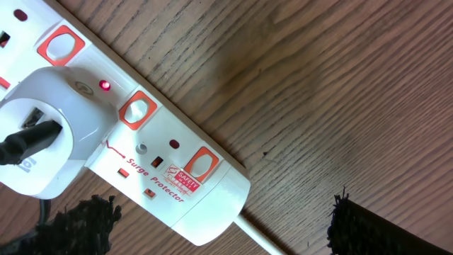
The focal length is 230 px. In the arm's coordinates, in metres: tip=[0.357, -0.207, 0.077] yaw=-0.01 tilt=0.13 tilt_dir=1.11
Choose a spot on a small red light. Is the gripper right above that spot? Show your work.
Small red light: pixel (105, 85)
Spot straight below the gripper: (219, 144)
Offset right in the picture ~ -0.069 m
Offset up in the picture ~ 0.043 m
Picture right, in the arm's axes = (cos(yaw), sin(yaw)) = (cos(-0.01), sin(-0.01)) = (1.000, -0.010)
Picture up, in the arm's axes = (-sin(yaw), cos(yaw)) = (0.010, 1.000)
Move = offset right * picture right + offset up * picture up = -0.069 * (1.000, -0.010) + 0.043 * (0.010, 1.000) = (-0.069, 0.044) m
Goal = tip + move = (0.357, -0.207) + (-0.069, 0.044) = (0.288, -0.163) m
Distance to move = sqrt((-0.069)**2 + 0.044**2) = 0.082 m
Lined up (within 0.02 m)? 0.082 >= 0.02, so no
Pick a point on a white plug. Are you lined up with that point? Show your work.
White plug: pixel (88, 117)
Spot straight below the gripper: (219, 144)
Offset right in the picture ~ -0.065 m
Offset up in the picture ~ 0.031 m
Picture right, in the arm's axes = (cos(yaw), sin(yaw)) = (cos(-0.01), sin(-0.01)) = (1.000, -0.010)
Picture up, in the arm's axes = (-sin(yaw), cos(yaw)) = (0.010, 1.000)
Move = offset right * picture right + offset up * picture up = -0.065 * (1.000, -0.010) + 0.031 * (0.010, 1.000) = (-0.065, 0.032) m
Goal = tip + move = (0.357, -0.207) + (-0.065, 0.032) = (0.292, -0.175) m
Distance to move = sqrt((-0.065)**2 + 0.032**2) = 0.072 m
Lined up (within 0.02 m)? 0.072 >= 0.02, so no
